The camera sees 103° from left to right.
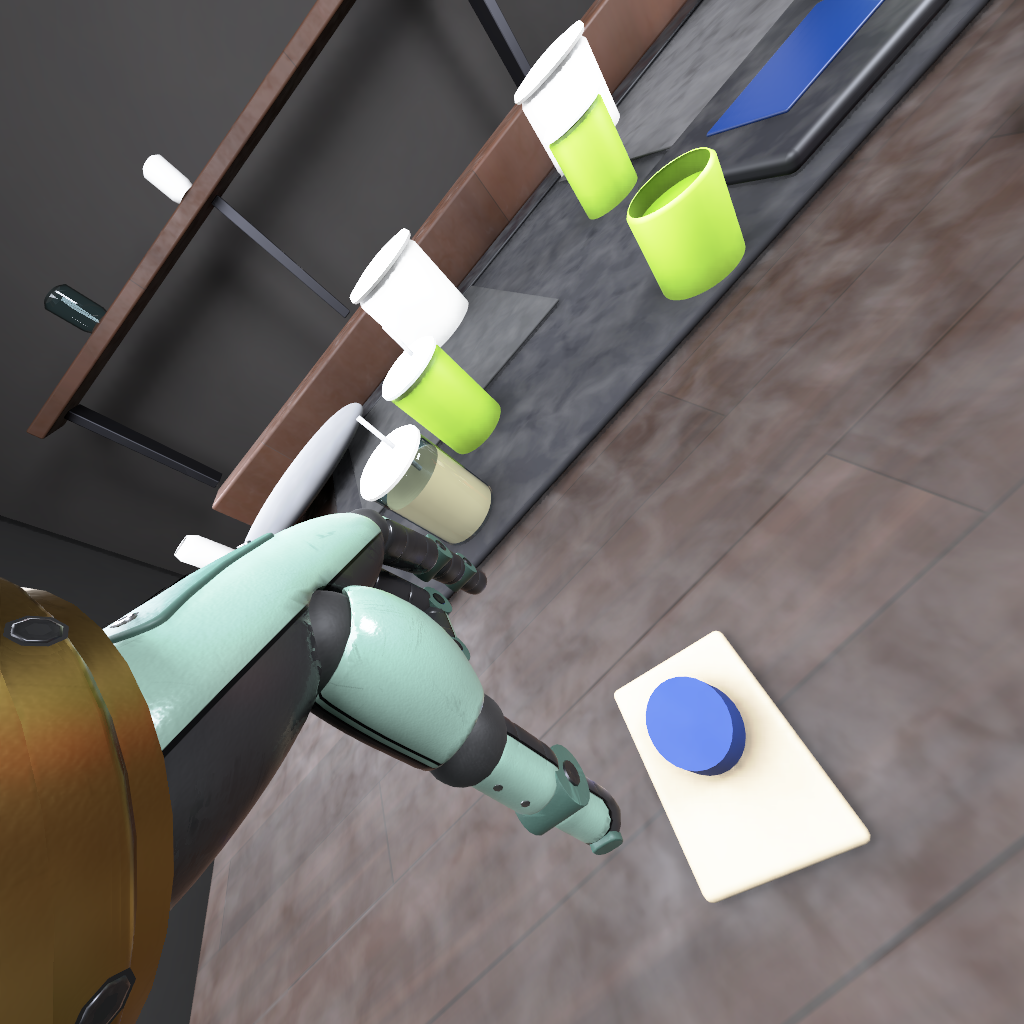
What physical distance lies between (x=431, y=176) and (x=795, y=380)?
2.213 metres

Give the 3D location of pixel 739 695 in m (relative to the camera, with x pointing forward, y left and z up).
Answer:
(0.251, -0.142, -0.114)

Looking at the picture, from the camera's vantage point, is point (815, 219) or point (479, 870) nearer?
point (479, 870)

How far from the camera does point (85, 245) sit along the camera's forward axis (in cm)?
156.4

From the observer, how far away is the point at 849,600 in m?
0.245

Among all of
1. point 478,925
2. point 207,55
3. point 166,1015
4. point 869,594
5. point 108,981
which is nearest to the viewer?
point 108,981

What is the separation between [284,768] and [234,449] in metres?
2.047

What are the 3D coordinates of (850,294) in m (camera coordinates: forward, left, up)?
(0.342, -0.288, 0.185)

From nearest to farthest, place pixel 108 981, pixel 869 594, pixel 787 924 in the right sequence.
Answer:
pixel 108 981, pixel 787 924, pixel 869 594

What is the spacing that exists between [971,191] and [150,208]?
2.383 meters

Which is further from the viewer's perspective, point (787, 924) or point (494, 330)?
point (494, 330)

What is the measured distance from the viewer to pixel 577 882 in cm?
26.7

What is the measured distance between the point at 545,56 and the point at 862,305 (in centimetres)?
90.2

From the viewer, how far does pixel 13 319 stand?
5.193 feet

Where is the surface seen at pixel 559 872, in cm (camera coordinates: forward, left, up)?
(27.6, -3.3, -24.8)

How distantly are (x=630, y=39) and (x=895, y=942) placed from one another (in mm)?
1606

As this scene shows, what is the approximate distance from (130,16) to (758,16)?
2.018 meters

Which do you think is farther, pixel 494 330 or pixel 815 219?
pixel 494 330

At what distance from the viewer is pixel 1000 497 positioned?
22.4cm

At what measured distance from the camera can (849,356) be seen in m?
0.317

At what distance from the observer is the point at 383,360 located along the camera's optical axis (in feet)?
3.735

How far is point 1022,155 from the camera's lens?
0.305m

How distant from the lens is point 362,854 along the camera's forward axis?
1.294ft
